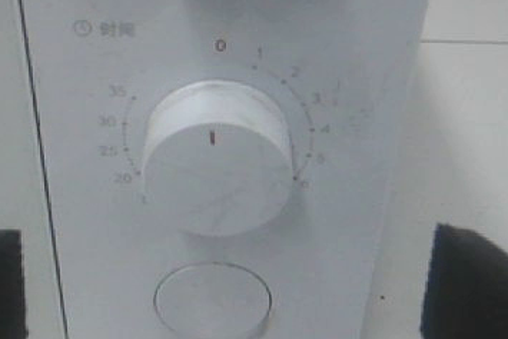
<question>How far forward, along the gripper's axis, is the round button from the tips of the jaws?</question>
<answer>Roughly 85 mm</answer>
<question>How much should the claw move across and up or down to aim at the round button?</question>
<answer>2 mm left / 68 mm down</answer>
